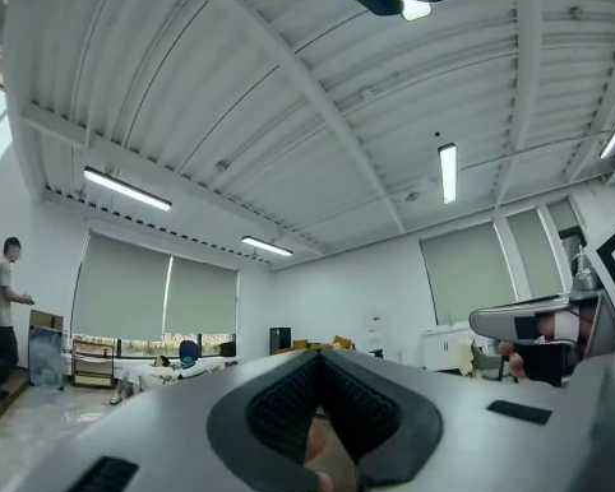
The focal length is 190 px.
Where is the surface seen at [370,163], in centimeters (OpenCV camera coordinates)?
(70.1, -93.9, 201.4)

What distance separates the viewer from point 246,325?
14.705 feet

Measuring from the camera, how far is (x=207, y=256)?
164.97 inches

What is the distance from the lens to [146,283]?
10.308ft

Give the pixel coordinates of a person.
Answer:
(3, 311)

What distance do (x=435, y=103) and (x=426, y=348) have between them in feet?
10.592

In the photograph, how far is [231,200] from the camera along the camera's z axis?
106.15 inches

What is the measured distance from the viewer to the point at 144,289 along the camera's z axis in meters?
3.085

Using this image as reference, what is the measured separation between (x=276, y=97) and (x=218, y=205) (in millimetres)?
1622

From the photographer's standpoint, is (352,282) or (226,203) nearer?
(226,203)

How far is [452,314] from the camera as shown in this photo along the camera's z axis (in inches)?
109.50

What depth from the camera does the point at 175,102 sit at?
4.211 ft

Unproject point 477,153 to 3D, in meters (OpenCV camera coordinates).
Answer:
(2.178, -1.238, 1.829)

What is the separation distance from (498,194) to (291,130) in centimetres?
346.3

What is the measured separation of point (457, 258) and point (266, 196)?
138.74 inches

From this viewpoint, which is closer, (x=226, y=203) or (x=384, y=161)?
(x=384, y=161)

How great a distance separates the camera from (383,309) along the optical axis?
11.514ft

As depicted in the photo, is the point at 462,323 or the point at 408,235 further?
the point at 408,235
